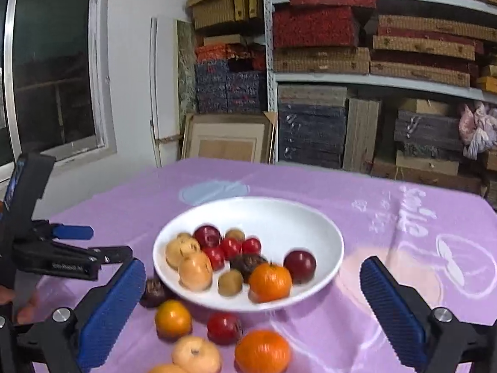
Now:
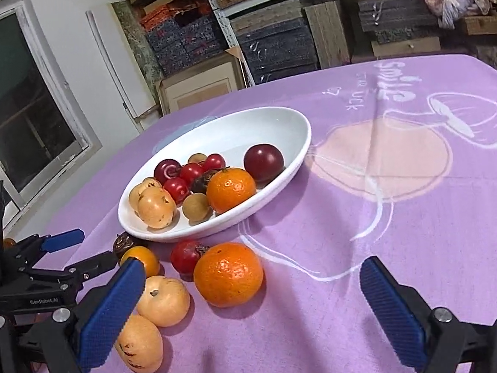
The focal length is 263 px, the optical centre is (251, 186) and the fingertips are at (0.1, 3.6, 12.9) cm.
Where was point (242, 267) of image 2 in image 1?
[281, 353]
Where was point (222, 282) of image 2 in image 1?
[266, 360]
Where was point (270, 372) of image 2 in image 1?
out of view
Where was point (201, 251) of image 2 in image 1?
[239, 327]
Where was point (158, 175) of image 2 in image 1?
[199, 237]
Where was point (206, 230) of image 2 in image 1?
[245, 311]
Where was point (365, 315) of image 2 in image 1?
out of view
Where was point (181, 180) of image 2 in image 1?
[220, 251]
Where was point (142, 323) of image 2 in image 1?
out of view
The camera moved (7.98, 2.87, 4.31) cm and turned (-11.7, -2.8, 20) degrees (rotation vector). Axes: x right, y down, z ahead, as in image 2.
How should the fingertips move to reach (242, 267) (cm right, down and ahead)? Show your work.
Same point in image 1: (281, 353)
Lens distortion: too large to triangulate
Depth ≈ 16.3 cm
Right of the camera ≈ -0.6 cm
Down from the camera ≈ 5.2 cm
From the fingertips = (right, down, depth) - fingertips = (-0.6, 5.2, 16.3) - (0.1, 3.6, 12.9) = (-0.7, 1.6, 3.4) cm
Between the fingers? no
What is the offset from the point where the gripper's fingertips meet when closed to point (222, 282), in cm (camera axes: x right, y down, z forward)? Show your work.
Same point in image 1: (266, 360)
Lens distortion: too large to triangulate
Depth ≈ 15.9 cm
Right of the camera ≈ -1.9 cm
Down from the camera ≈ 6.1 cm
From the fingertips = (right, down, depth) - fingertips = (-1.9, 6.1, 15.9) - (0.1, 3.6, 12.9) = (-2.0, 2.5, 3.0) cm
Between the fingers? no
